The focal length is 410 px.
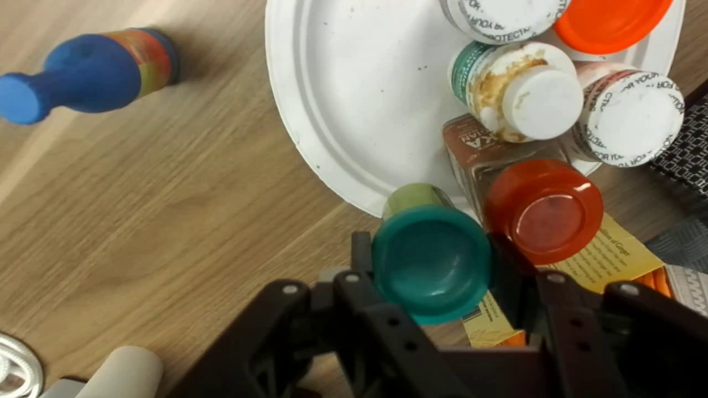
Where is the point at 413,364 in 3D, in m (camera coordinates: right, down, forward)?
(0.012, 0.033, 0.081)

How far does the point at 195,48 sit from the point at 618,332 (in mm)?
239

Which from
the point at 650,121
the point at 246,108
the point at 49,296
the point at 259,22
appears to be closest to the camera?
the point at 650,121

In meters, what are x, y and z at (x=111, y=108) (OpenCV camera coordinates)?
(-0.109, -0.041, 0.180)

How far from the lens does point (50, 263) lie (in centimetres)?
29.8

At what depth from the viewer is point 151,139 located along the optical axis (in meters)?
0.26

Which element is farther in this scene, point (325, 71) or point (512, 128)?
point (325, 71)

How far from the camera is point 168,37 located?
0.23 meters

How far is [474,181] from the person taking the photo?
0.599ft

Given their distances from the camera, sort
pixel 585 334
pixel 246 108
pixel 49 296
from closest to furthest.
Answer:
pixel 585 334 < pixel 246 108 < pixel 49 296

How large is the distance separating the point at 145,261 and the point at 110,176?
69 millimetres

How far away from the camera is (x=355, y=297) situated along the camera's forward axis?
0.11 meters

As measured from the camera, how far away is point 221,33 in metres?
0.23

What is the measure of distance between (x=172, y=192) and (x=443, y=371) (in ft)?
0.80

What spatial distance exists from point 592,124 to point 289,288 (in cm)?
13.5

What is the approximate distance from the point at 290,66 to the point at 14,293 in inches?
11.12

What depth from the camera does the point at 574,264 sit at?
0.788ft

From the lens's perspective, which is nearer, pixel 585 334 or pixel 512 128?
pixel 585 334

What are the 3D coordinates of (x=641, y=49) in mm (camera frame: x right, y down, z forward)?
(152, -81, 217)

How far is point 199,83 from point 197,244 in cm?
11.6

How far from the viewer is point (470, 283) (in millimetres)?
161

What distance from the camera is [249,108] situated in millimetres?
249

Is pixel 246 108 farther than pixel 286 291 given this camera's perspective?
Yes
